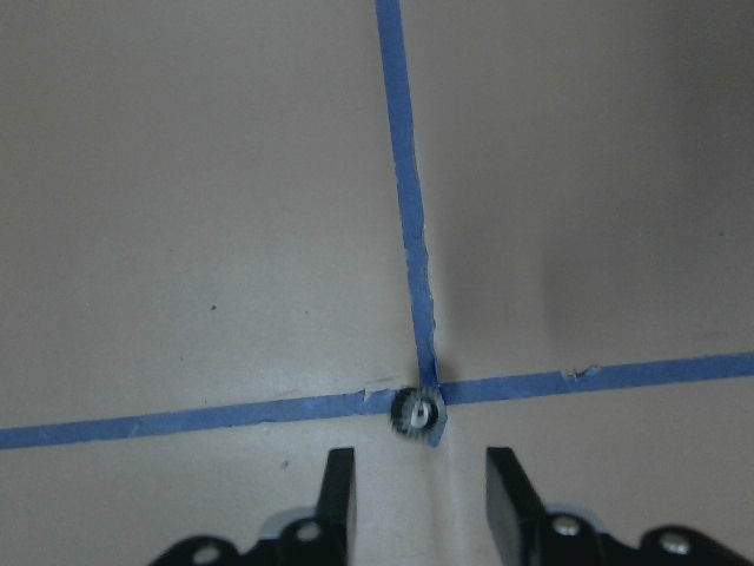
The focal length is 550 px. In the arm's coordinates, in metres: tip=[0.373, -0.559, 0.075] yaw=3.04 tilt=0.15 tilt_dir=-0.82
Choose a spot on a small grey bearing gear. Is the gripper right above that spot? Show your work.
Small grey bearing gear: pixel (417, 413)
Going straight down, the gripper lands at: (428, 413)
Error right in the picture ≈ -0.005 m
Error up in the picture ≈ -0.001 m
Picture right, in the arm's axes = (cos(yaw), sin(yaw)) = (cos(3.04), sin(3.04)) = (-0.995, 0.101)
Picture up, in the arm's axes = (-sin(yaw), cos(yaw)) = (-0.101, -0.995)
Move = error right * picture right + error up * picture up = -0.005 * (-0.995, 0.101) + (-0.001) * (-0.101, -0.995) = (0.005, 0.000) m
Goal = tip + move = (0.373, -0.559) + (0.005, 0.000) = (0.378, -0.559) m
Distance to move = sqrt(0.005^2 + 0.000^2) = 0.005 m
Lined up (within 0.02 m)? 0.005 < 0.02, so yes
